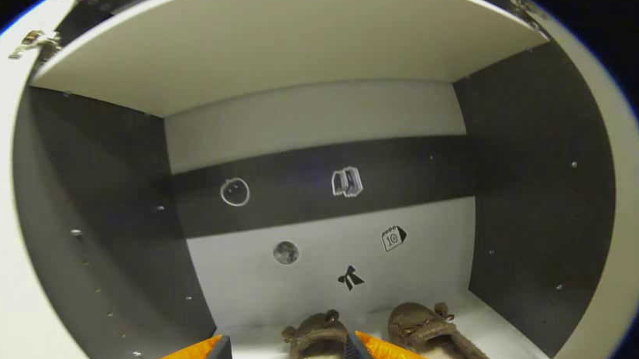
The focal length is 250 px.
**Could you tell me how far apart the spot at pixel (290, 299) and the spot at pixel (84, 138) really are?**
39.5 centimeters

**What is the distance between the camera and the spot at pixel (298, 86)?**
36.5 centimeters

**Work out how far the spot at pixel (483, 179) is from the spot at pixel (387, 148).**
17.3 centimeters

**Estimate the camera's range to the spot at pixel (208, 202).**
35.3 centimeters

